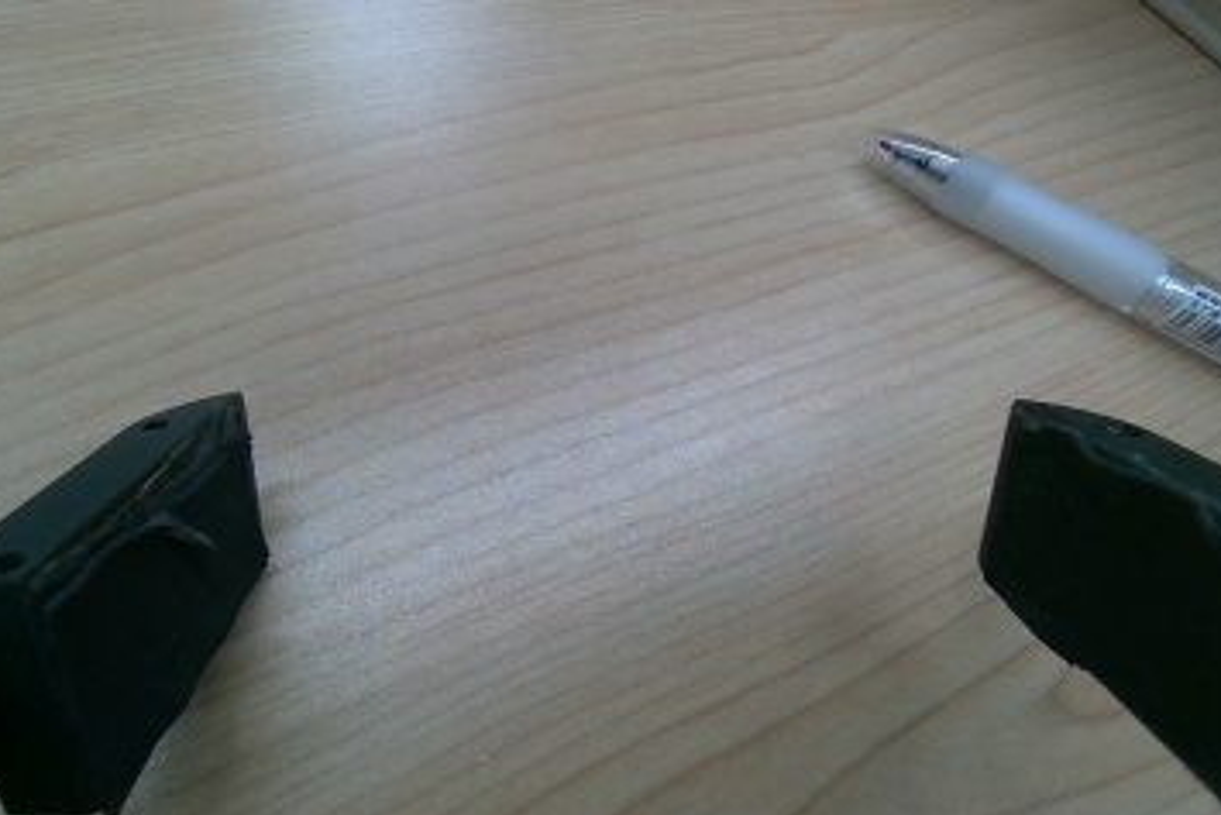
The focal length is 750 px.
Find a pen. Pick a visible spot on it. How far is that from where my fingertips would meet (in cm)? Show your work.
Where the fingertips would meet: pixel (610, 426), depth ≈ 11.2 cm
Pen: pixel (1102, 259), depth ≈ 13.0 cm
Ahead = object depth − fingertip depth = 13.0 − 11.2 = 1.8 cm
Right of the fingertips ≈ 8.9 cm
Down from the fingertips ≈ -2.9 cm
Distance = √(ahead² + right² + down²) = √(1.8² + 8.9² + (-2.9)²) = 9.5 cm
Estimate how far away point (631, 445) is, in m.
0.11
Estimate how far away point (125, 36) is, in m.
0.14
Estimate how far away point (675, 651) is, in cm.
9.8
